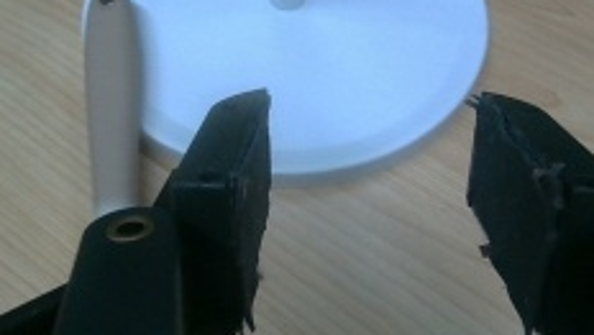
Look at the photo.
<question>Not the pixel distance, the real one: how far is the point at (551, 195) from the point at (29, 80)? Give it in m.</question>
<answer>About 0.259 m</answer>
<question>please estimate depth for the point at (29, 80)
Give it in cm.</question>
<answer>About 27.0 cm</answer>
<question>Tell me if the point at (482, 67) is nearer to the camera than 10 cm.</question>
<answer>No</answer>
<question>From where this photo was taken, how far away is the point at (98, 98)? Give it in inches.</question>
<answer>About 9.2 in</answer>
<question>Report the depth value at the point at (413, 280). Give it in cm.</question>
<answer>About 22.5 cm</answer>
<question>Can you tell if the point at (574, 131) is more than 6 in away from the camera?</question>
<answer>Yes</answer>
